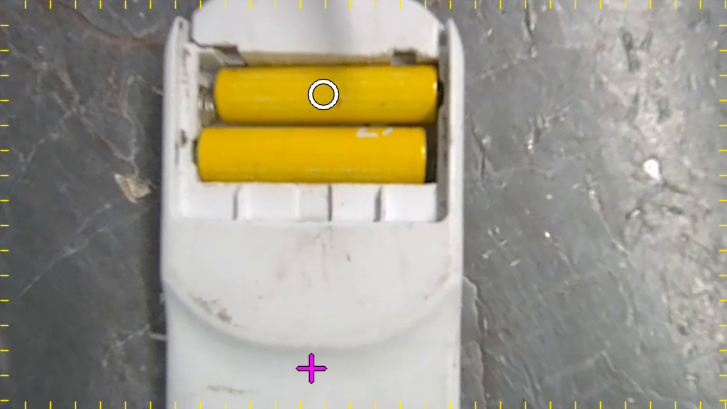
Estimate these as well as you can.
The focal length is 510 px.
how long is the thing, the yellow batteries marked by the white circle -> Approx. 1.7 inches.
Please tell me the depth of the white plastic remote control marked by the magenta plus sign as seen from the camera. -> Approx. 3.6 inches.
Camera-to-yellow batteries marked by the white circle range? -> Approx. 3.7 inches.
